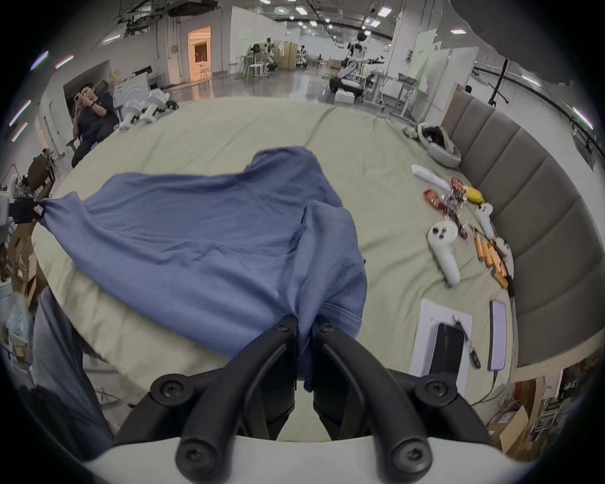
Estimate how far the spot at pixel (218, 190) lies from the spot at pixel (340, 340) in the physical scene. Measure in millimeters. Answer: 325
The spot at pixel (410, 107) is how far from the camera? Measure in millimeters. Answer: 2700
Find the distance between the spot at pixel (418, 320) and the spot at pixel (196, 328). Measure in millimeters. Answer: 298
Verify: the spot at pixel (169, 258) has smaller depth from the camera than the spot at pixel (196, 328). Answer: no
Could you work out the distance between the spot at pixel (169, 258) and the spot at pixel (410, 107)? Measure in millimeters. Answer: 4581
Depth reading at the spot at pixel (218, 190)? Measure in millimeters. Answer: 308
